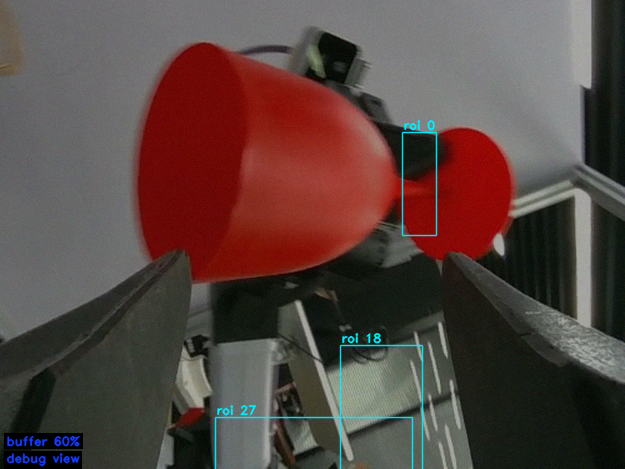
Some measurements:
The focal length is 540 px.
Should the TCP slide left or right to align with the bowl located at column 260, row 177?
left

